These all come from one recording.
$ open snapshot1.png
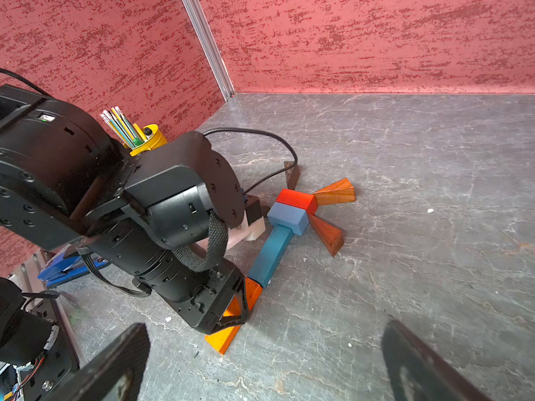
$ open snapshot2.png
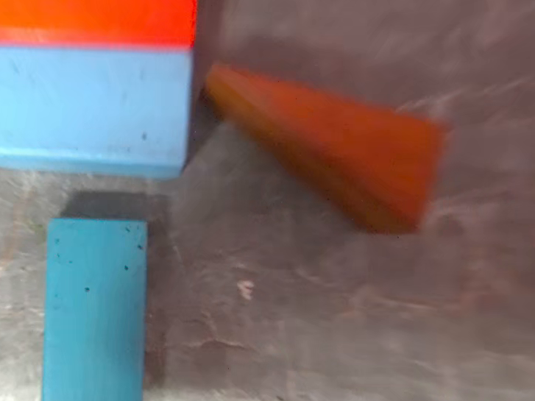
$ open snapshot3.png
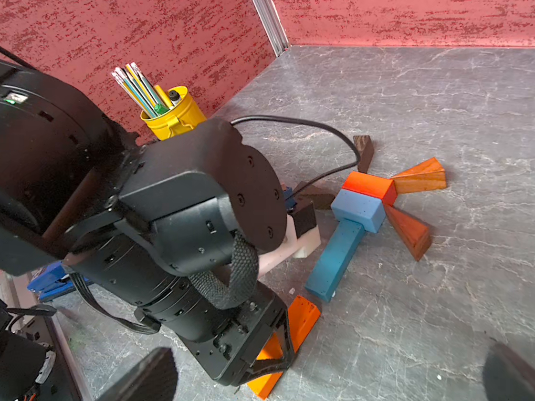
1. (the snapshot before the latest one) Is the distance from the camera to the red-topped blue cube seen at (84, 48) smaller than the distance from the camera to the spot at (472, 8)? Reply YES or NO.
YES
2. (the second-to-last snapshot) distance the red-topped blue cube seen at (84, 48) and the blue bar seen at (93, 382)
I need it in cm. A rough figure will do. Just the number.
9
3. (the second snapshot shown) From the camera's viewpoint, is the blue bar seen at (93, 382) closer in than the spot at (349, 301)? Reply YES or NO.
YES
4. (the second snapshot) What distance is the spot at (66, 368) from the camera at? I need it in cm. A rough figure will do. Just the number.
13
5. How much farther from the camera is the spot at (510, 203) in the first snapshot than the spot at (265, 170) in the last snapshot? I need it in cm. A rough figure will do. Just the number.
11
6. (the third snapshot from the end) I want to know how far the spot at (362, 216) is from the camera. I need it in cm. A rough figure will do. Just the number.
37
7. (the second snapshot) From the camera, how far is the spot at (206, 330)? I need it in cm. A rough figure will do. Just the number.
16
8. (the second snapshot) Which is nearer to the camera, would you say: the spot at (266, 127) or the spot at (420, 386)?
spot at (266, 127)
